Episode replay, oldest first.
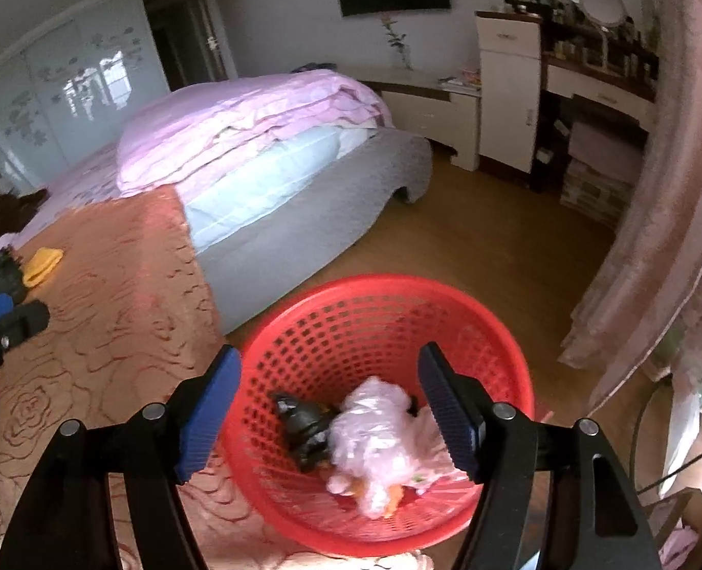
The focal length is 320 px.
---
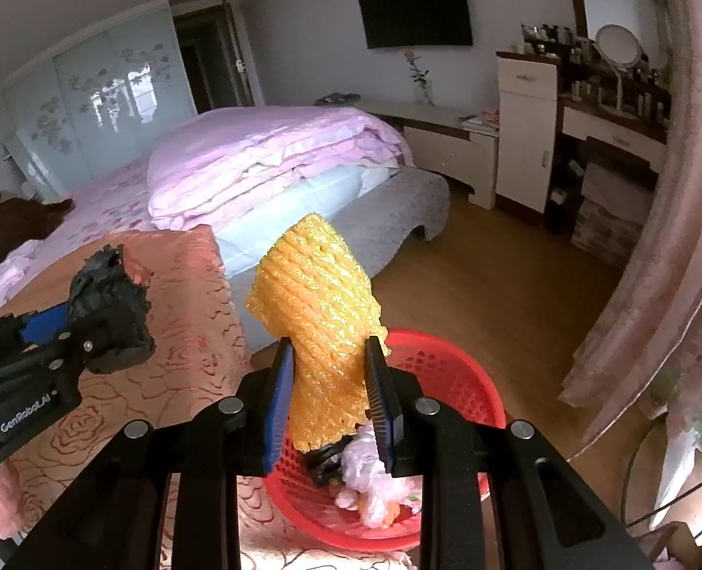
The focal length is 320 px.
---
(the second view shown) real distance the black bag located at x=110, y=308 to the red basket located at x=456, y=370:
27.4 cm.
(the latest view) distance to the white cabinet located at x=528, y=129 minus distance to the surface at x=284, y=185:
15.8 cm.
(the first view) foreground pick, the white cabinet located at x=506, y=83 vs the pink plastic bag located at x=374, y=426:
The pink plastic bag.
